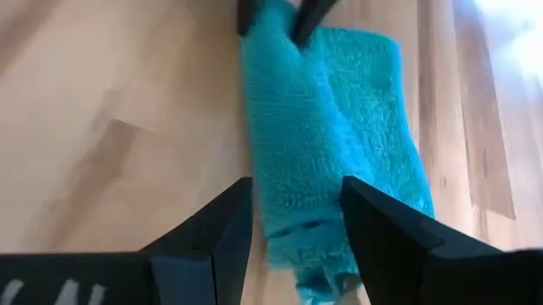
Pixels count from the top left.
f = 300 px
To be level with the teal towel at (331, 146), the gripper must still advance 24 millimeters.
In the wrist camera image, the vertical offset of the teal towel from the gripper's pointing line is 7 millimeters up.
To be in line with the teal towel, the fingertips should slide 16 millimeters to the right.
